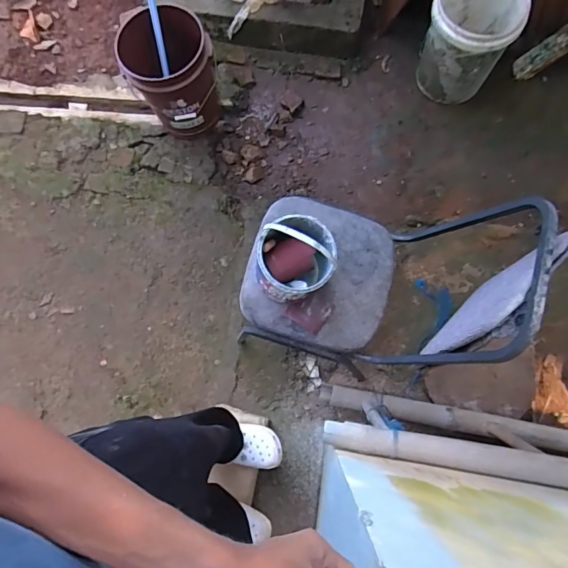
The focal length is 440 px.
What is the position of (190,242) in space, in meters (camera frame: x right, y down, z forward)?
(-0.359, -0.158, 1.679)

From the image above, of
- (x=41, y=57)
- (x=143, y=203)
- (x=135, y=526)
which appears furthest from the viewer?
(x=41, y=57)

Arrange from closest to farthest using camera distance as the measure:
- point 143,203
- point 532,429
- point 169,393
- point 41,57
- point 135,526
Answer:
point 135,526 → point 532,429 → point 169,393 → point 143,203 → point 41,57

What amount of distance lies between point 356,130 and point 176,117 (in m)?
0.721

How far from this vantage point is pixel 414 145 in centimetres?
175.1

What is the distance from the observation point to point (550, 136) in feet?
5.602

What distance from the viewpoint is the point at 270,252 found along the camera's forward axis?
1.064 metres

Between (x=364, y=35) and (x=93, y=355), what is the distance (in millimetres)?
1691

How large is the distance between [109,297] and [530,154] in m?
1.720

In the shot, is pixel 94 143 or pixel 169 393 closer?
pixel 169 393

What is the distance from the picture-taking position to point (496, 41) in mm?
1433

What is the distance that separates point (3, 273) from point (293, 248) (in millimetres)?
1268

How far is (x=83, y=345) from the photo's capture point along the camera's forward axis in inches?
64.06

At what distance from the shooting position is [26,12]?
1.979 m

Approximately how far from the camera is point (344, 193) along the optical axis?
1.739m

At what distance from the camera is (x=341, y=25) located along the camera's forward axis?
66.41 inches

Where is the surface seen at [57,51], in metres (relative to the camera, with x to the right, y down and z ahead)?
(-0.987, -1.017, 1.907)

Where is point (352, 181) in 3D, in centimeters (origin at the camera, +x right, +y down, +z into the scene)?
(27.5, -41.2, 174.9)

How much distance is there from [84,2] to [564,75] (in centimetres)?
208.1

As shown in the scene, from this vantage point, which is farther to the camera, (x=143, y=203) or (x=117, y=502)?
(x=143, y=203)

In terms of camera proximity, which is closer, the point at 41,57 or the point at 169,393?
the point at 169,393

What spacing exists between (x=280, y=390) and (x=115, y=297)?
718 mm

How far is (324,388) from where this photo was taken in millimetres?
1507
